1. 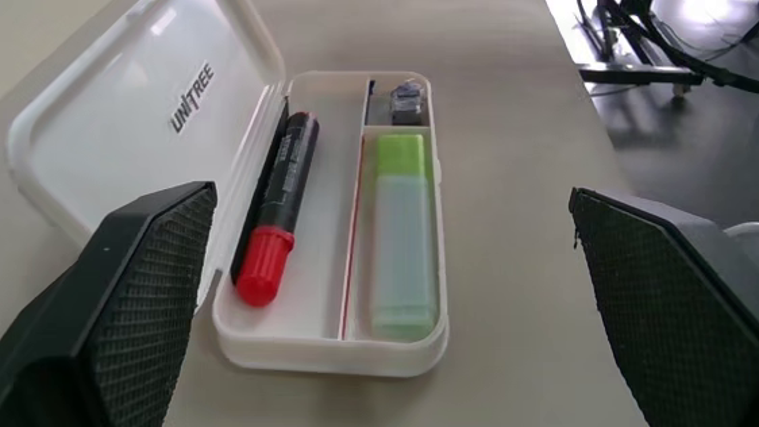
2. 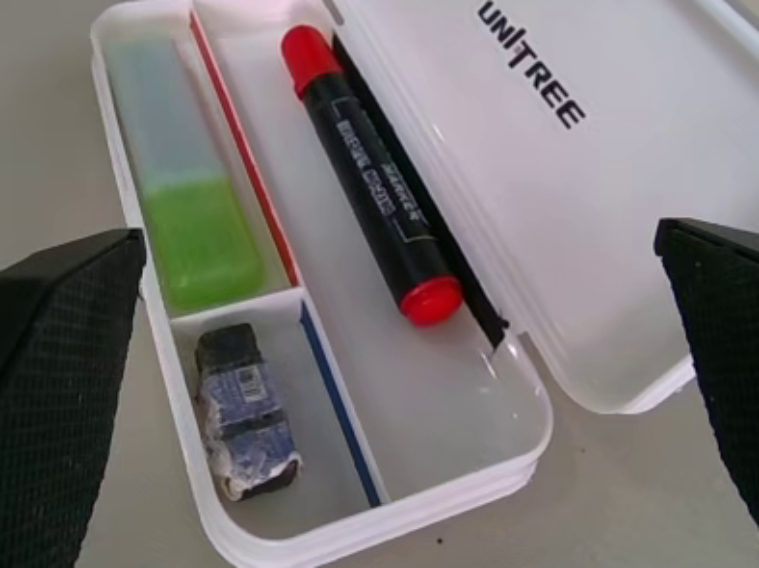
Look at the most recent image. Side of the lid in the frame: right.
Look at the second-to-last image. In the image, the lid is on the left.
